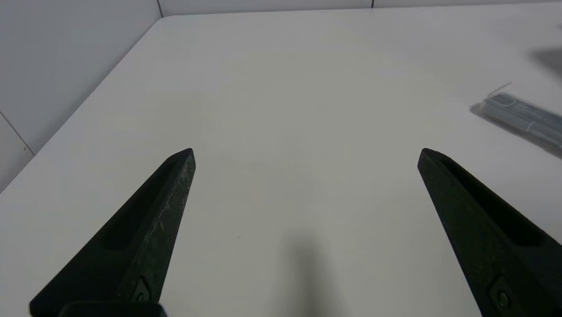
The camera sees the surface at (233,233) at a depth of 0.215 m.
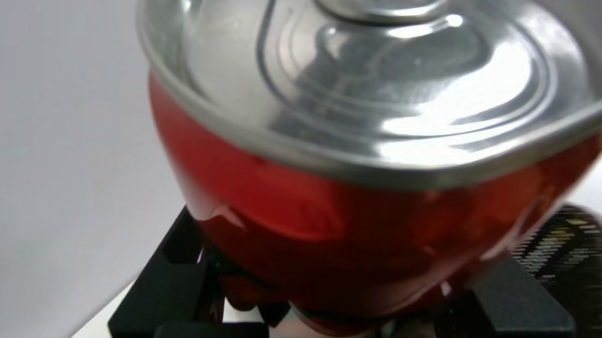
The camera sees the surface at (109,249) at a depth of 0.377 m.
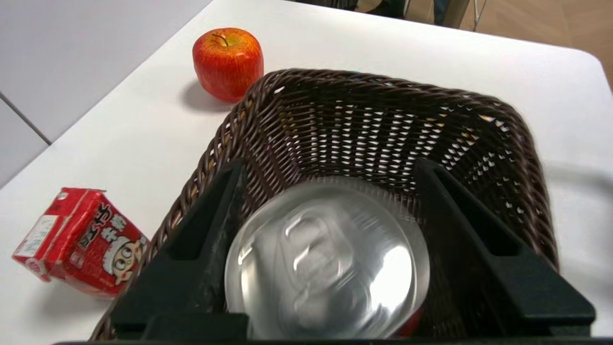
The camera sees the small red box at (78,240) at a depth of 0.189 m.
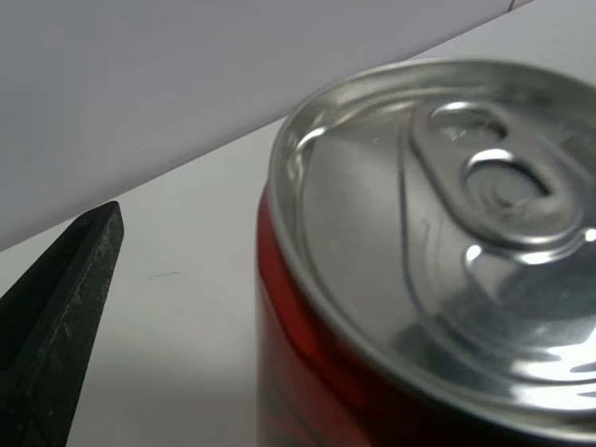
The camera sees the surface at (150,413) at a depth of 0.193 m.
